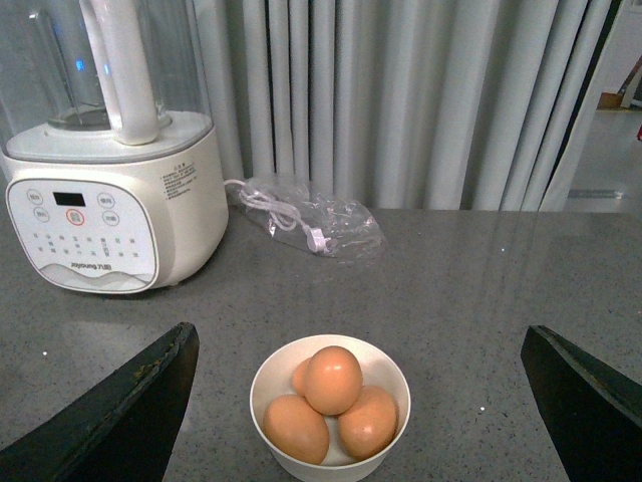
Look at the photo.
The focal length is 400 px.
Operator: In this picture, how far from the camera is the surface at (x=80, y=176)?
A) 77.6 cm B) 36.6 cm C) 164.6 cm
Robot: B
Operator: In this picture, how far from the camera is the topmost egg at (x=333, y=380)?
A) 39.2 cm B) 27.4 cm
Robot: B
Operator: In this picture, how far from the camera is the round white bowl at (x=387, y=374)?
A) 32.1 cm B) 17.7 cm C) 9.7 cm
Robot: A
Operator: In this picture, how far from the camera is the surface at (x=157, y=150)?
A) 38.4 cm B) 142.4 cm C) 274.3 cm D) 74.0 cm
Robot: A
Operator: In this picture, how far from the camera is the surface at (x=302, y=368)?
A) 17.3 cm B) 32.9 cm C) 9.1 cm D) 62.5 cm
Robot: B
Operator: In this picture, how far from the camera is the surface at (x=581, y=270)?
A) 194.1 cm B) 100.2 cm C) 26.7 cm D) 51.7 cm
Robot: D
